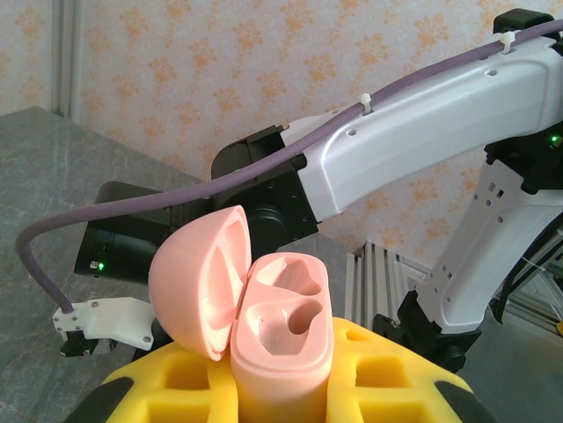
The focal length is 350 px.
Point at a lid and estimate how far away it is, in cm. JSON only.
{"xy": [198, 272], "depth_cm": 6.1}
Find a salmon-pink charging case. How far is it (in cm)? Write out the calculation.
Pixel: (268, 308)
Edge pixels: (180, 229), (324, 383)
Span in pixels = sqrt((324 - 180)^2 + (383 - 229)^2) = 211 px
Actual span ≈ 4.1 cm
Distance from the camera = focal length * actual span / span in pixels = 350 * 4.1 / 211 = 6.8 cm
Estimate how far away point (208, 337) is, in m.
0.062
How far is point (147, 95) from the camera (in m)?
0.717
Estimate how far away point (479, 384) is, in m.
0.546
